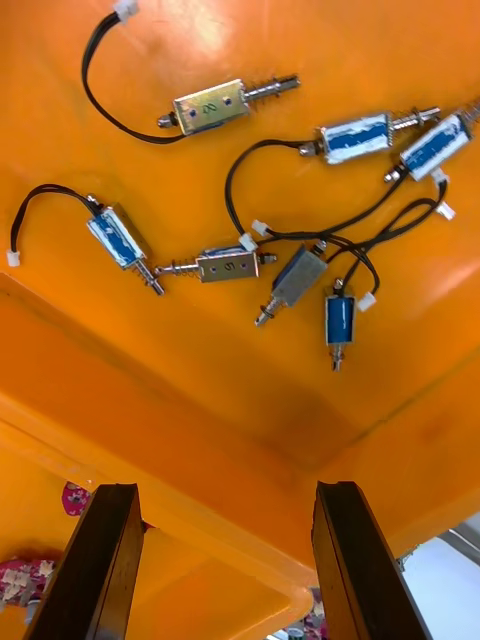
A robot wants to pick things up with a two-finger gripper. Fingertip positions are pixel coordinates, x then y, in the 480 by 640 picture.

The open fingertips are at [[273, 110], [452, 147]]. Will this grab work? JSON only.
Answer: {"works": false, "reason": "blocked"}

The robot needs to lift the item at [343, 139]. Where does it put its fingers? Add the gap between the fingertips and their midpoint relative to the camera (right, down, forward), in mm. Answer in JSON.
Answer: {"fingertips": [[343, 90], [363, 177]], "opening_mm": 39, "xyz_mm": [56, -78, 176]}

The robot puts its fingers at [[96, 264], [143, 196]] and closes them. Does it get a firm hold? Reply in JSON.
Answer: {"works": true}

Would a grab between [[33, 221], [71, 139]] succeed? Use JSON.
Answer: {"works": false, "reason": "slips"}

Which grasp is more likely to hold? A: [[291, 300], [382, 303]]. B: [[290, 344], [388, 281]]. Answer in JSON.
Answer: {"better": "B", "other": "blocked"}

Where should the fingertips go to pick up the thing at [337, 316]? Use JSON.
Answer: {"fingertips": [[301, 319], [369, 319]]}

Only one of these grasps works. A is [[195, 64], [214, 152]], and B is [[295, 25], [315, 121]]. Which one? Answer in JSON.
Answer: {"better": "A", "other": "slips"}

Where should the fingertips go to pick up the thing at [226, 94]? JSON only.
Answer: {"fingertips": [[214, 56], [240, 146]]}

